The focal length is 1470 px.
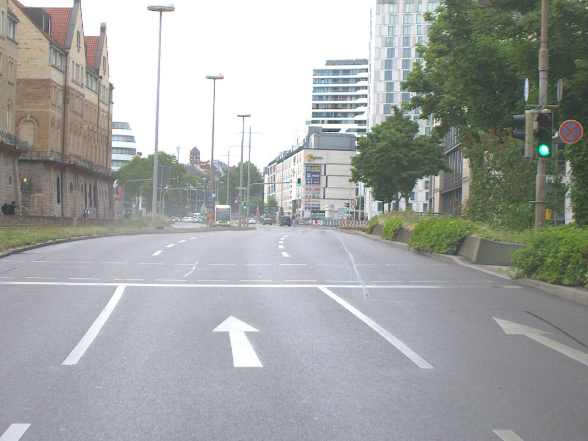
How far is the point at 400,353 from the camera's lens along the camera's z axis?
1343 cm

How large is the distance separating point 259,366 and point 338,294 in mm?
7971

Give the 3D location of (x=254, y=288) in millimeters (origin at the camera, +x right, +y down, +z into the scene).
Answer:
(-590, 1001, 21945)

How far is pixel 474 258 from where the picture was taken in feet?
97.8

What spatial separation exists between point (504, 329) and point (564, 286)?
519 centimetres

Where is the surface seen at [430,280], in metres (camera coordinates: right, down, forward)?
(2.21, 0.97, 23.88)

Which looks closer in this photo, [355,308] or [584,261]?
[355,308]

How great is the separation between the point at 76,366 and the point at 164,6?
220 feet

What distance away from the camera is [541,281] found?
2234cm

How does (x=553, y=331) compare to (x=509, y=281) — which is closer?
(x=553, y=331)

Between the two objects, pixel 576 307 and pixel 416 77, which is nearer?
pixel 576 307

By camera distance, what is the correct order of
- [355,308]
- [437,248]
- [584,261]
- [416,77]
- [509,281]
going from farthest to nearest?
[416,77], [437,248], [509,281], [584,261], [355,308]

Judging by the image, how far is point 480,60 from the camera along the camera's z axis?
45.7 m

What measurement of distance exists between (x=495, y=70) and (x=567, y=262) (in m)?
24.7

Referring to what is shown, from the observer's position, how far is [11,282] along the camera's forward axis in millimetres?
22523

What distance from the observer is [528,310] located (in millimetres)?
18245

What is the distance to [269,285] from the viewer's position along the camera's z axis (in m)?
22.3

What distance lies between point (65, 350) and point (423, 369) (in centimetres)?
329

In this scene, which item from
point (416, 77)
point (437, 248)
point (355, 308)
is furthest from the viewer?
point (416, 77)

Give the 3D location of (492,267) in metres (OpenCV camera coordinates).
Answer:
(3.72, 0.86, 27.63)

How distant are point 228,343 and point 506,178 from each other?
27.2 m

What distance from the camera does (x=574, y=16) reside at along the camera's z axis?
3244cm

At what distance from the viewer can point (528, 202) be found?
4116 centimetres
